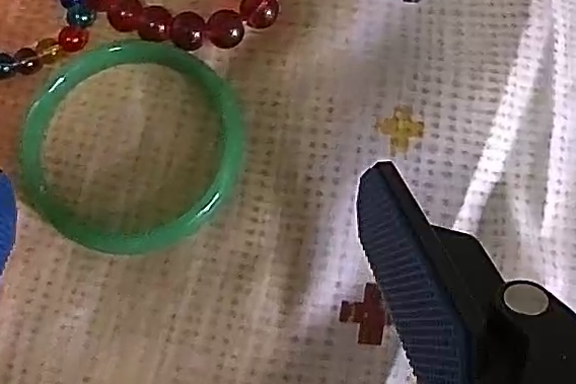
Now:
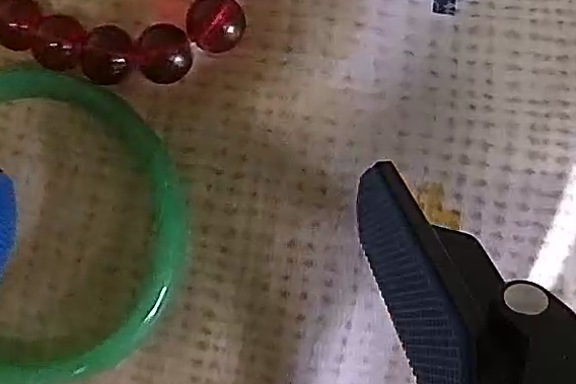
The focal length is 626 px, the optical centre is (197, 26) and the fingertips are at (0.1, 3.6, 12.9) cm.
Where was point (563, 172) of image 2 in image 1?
[495, 98]
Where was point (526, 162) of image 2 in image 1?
[468, 92]
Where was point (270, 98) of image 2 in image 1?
[295, 56]
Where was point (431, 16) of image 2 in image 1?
[402, 3]
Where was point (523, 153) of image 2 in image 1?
[466, 86]
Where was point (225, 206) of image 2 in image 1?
[267, 124]
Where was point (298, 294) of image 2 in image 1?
[318, 177]
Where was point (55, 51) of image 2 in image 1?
[152, 29]
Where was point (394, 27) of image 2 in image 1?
[378, 10]
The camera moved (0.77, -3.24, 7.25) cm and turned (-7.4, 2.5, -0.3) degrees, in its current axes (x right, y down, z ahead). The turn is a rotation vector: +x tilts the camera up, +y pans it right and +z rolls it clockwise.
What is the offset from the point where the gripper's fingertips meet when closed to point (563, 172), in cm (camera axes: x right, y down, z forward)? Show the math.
Match in image 1: (495, 98)
Lens distortion: too large to triangulate
Estimated depth ≈ 12.1 cm
Right of the camera ≈ 8.3 cm
Down from the camera ≈ 3.3 cm
From the fingertips = (right, down, depth) - fingertips = (8.3, 3.3, 12.1) - (0.1, 3.6, 12.9) = (8.2, -0.3, -0.8) cm
Between the fingers? no
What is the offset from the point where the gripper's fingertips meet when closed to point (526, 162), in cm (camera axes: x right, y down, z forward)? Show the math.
Match in image 1: (468, 92)
Lens distortion: significant, but it mostly cancels in the depth
Without the rotation = (468, 92) rotated by (7.4, -2.5, 0.3) degrees = (435, 12)
Shift in y = 12 - 162 = -150 px
Pixels from centre = 12 - 26 = -14 px
Depth = (focal length · move down - pixels from centre · move ahead) / shift = (626 · (-3.24) - (-14) · 7.25) / (-150) = (-2028.24 - (-101.5)) / (-150) = -1926.74 / (-150) = 12.8 cm
Right of the camera ≈ 7.6 cm
Down from the camera ≈ 3.2 cm
From the fingertips = (right, down, depth) - fingertips = (7.6, 3.2, 12.8) - (0.1, 3.6, 12.9) = (7.5, -0.4, -0.1) cm
Between the fingers? no
